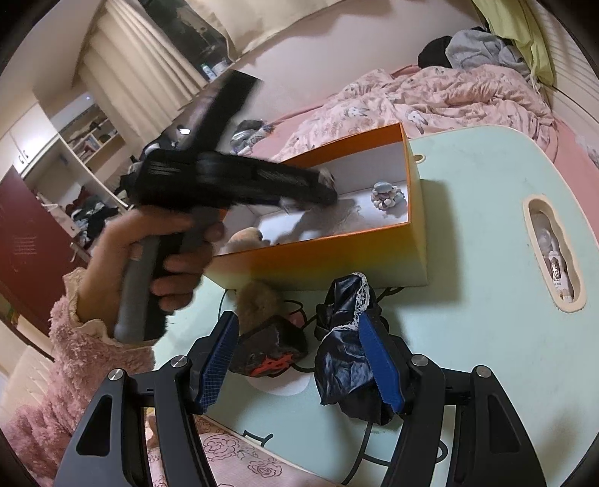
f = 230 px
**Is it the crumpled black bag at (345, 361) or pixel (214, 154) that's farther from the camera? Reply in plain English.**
Pixel (214, 154), by depth.

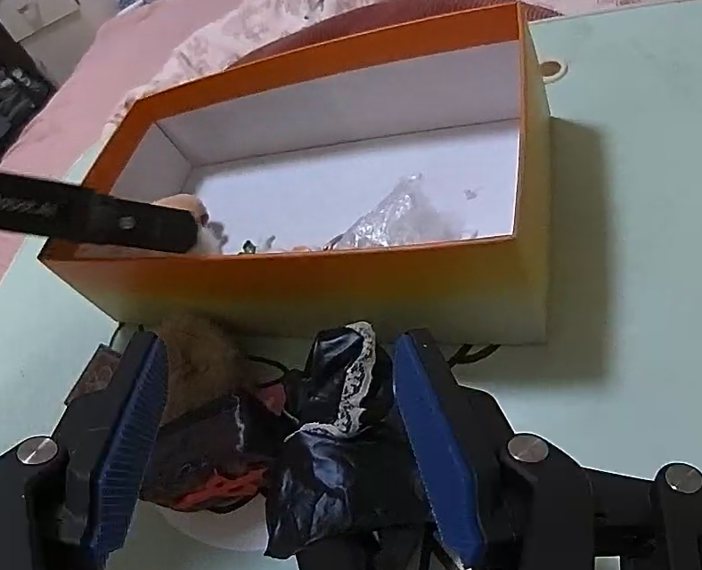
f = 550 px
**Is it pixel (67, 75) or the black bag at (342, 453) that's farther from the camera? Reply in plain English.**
Pixel (67, 75), by depth.

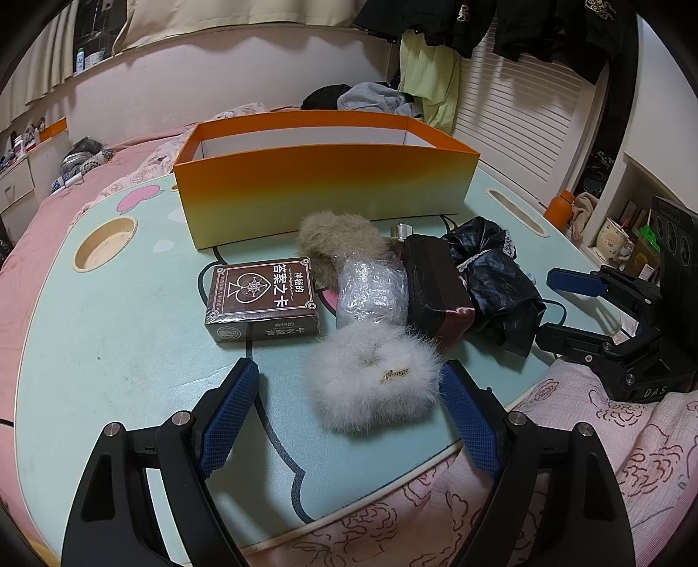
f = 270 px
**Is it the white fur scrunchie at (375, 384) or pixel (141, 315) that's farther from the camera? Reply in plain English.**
Pixel (141, 315), by depth.

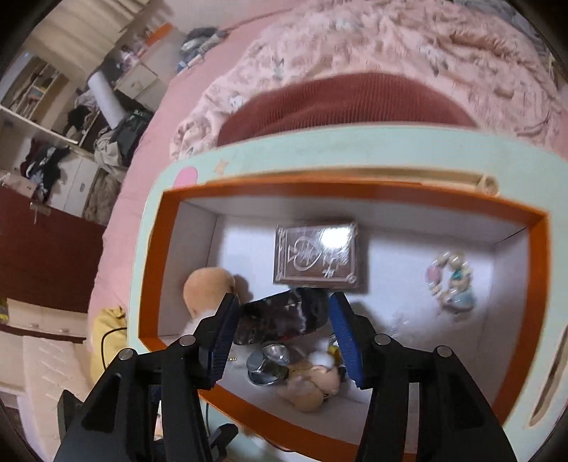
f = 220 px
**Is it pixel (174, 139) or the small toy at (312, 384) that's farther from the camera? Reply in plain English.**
Pixel (174, 139), by depth.

